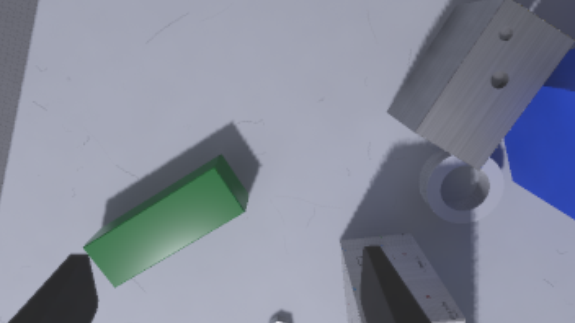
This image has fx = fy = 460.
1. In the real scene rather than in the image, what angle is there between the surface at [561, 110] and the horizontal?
approx. 90°
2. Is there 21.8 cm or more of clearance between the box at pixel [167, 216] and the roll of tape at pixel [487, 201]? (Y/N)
N
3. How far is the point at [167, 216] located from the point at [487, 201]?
approx. 21.2 cm
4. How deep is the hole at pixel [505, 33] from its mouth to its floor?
approx. 0.4 cm
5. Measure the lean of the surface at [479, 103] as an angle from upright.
approx. 90°
